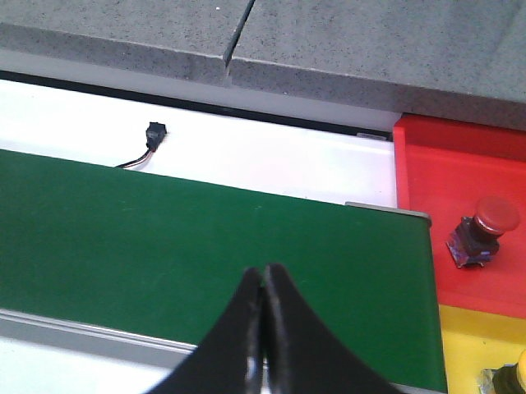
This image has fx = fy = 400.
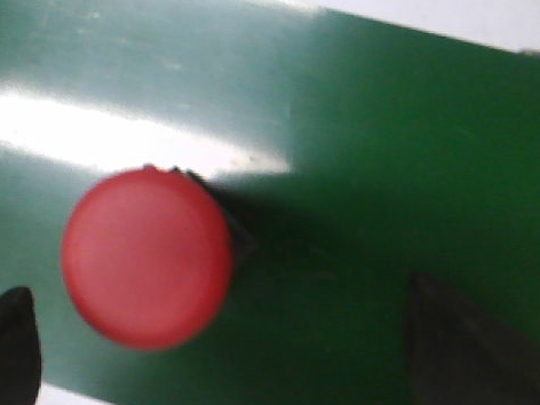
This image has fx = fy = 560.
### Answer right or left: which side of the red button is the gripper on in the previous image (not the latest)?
left

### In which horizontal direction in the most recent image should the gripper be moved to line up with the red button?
left

